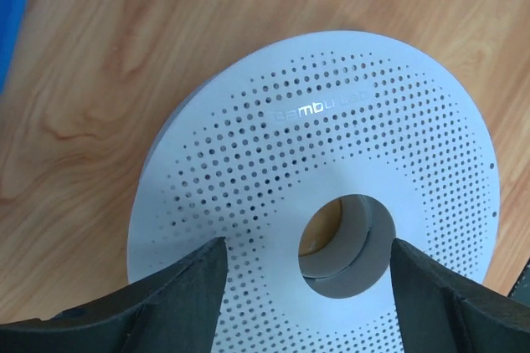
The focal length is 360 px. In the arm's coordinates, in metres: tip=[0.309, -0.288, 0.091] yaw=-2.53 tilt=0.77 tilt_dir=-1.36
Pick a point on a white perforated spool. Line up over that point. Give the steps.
White perforated spool: at (335, 117)
Where the gripper would land: (294, 235)
Gap right in the image ≈ 0.019 m
Gap up in the image ≈ 0.053 m
Image right, in the arm's axes = (cos(yaw), sin(yaw)) = (cos(-2.53), sin(-2.53)) = (-0.819, -0.574)
Image up, in the arm's axes = (-sin(yaw), cos(yaw)) = (0.574, -0.819)
Move = gap right × image right + gap up × image up = 0.019 × (-0.819, -0.574) + 0.053 × (0.574, -0.819) = (0.015, -0.054) m
Target = tip + move = (0.309, -0.288) + (0.015, -0.054) = (0.324, -0.342) m
Length of the move = √(0.015² + (-0.054)²) = 0.056 m
Lined up before the move (within 0.02 m)? 0.056 ≥ 0.02, so no
